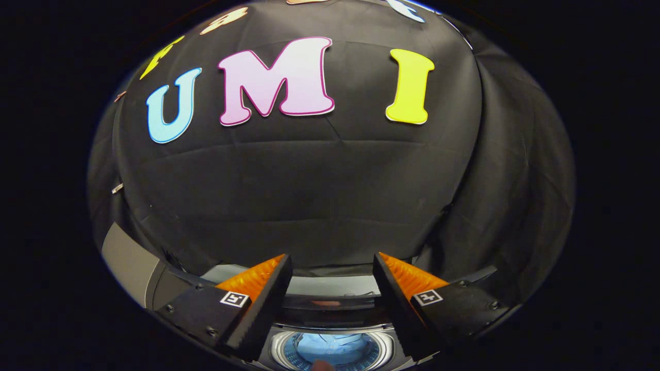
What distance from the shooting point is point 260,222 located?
64.6cm

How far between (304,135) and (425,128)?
0.391m

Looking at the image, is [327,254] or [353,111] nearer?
[353,111]

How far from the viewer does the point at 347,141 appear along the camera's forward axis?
1.602 ft

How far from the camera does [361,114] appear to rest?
1.430 ft

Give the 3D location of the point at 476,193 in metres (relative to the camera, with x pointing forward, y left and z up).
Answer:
(0.507, -0.578, -0.005)

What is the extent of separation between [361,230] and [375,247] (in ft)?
0.549

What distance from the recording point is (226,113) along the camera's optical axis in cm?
39.2

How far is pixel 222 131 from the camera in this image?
0.428 m

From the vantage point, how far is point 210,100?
1.134ft

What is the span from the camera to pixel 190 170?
1.584 feet

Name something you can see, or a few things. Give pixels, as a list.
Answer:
- grey slab (129,263)
- dark cloth wall (505,196)
- top-loading washing machine (325,286)

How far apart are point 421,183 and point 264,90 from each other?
25.49 inches

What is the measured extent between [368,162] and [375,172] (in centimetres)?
5.1

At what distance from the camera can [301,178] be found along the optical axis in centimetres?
55.2

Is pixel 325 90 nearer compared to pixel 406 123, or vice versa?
pixel 325 90

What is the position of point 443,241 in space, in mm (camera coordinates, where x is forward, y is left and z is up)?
(688, -545, -286)
